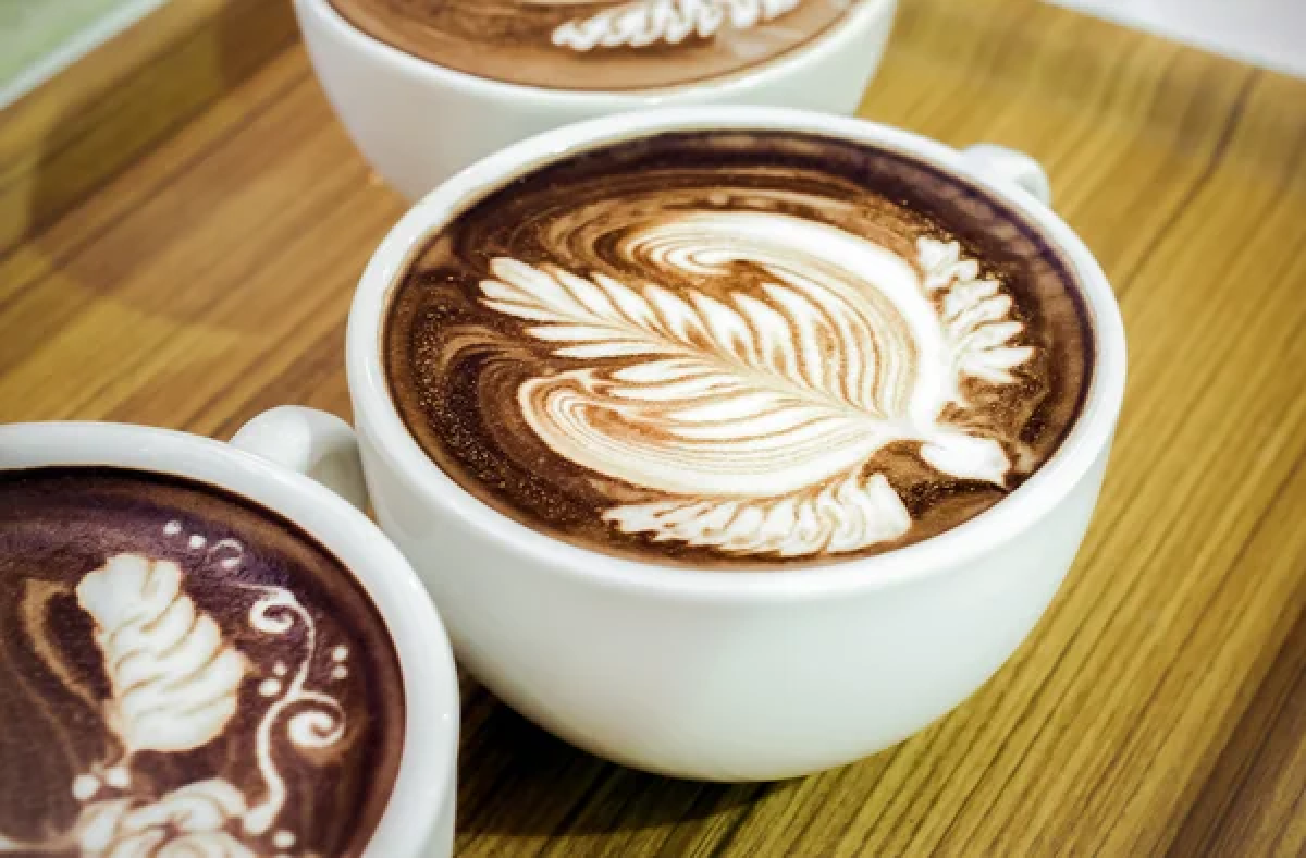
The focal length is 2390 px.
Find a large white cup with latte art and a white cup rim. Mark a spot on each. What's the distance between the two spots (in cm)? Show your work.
Large white cup with latte art: at (734, 427), depth ≈ 35.9 cm
White cup rim: at (738, 584), depth ≈ 32.0 cm
Offset across the image ≈ 2.1 cm
Depth offset = 35.9 − 32.0 = 3.9 cm
Distance = √(offset across the image² + depth offset²) = √(2.1² + 3.9²) = 4.4 cm
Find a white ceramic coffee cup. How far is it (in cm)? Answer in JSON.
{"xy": [706, 623], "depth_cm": 32.2}
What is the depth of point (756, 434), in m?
0.357
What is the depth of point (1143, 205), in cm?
49.2
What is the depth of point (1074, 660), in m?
0.398
